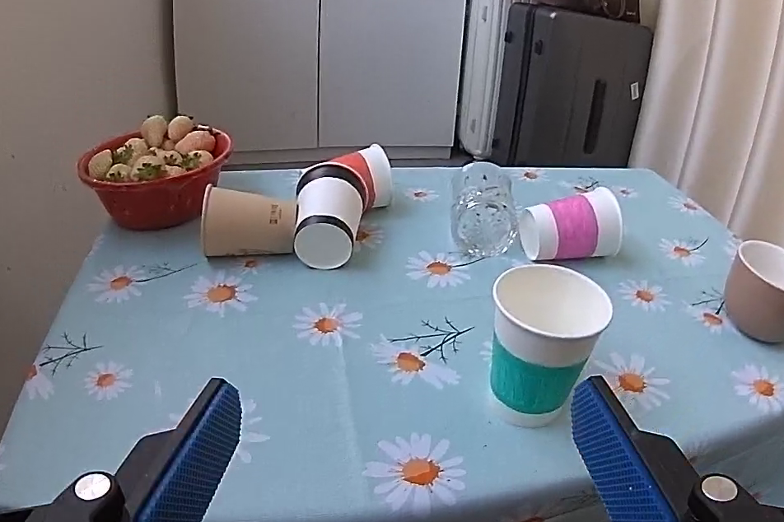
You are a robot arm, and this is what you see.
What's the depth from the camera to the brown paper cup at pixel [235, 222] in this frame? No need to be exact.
45 centimetres
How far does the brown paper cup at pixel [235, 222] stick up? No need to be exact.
7 centimetres
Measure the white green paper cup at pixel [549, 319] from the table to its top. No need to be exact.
9 centimetres
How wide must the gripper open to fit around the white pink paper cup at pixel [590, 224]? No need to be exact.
6 centimetres
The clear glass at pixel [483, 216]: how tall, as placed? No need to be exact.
7 centimetres
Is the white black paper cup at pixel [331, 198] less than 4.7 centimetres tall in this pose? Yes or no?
No
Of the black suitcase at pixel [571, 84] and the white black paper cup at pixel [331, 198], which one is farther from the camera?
The black suitcase
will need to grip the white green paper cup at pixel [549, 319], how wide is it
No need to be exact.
6 centimetres
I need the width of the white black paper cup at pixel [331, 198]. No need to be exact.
6 centimetres
